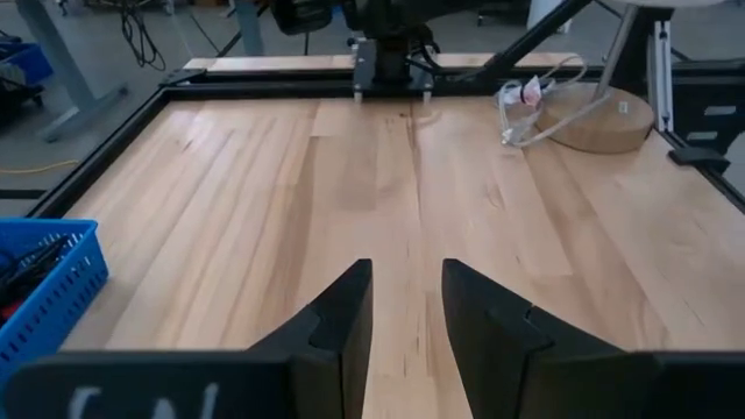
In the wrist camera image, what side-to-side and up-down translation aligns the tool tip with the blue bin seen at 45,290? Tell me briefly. Adjust 24.7 cm to the left and 8.8 cm down.
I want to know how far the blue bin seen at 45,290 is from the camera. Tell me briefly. I'd say 26.7 cm.
